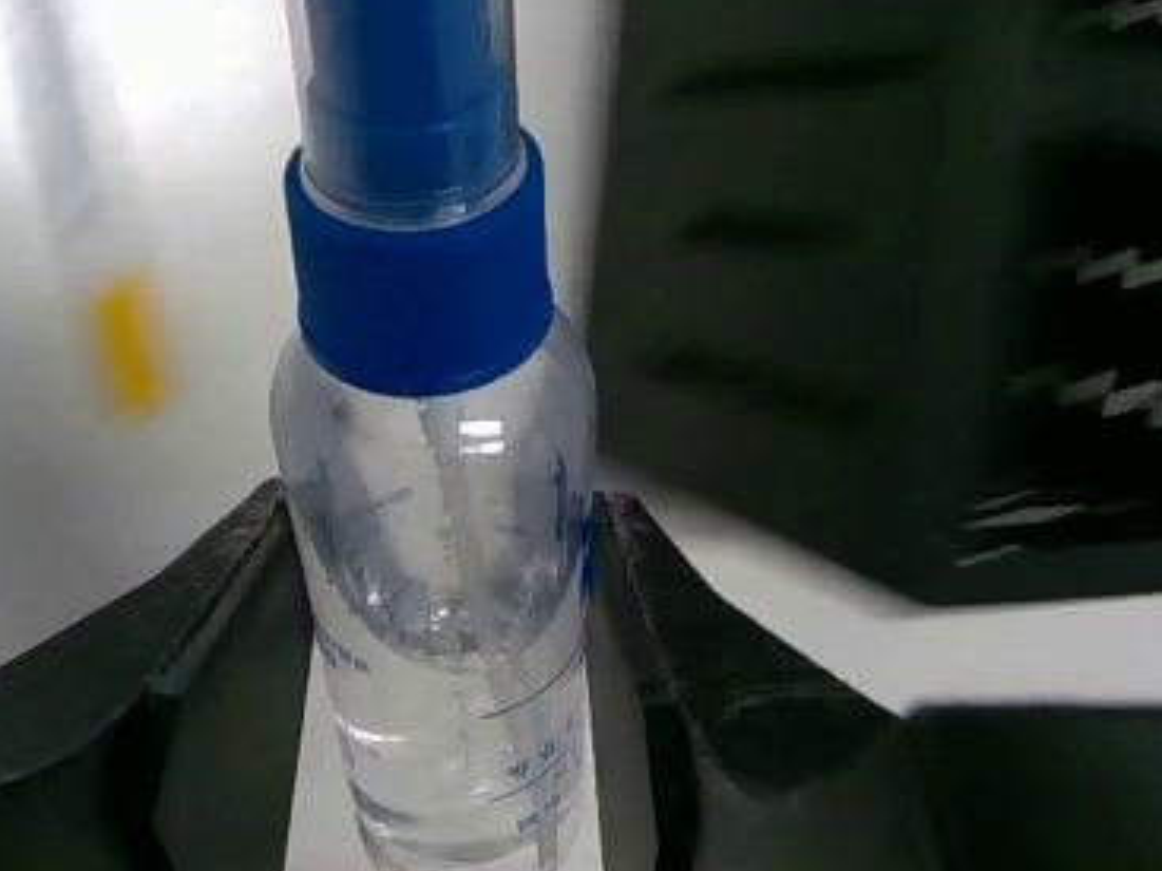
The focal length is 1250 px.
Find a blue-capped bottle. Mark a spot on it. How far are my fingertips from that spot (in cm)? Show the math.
Where the fingertips would meet: pixel (450, 516), depth ≈ 14.9 cm
Blue-capped bottle: pixel (432, 387), depth ≈ 11.1 cm
Forward = object depth - fingertip depth = 11.1 - 14.9 = -3.8 cm
Right of the fingertips ≈ 0.0 cm
Down from the fingertips ≈ -1.6 cm
Total distance = √(forward² + right² + down²) = √((-3.8)² + 0.0² + (-1.6)²) = 4.1 cm
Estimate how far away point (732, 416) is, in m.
0.261
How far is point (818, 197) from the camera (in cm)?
23.9
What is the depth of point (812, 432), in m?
0.238
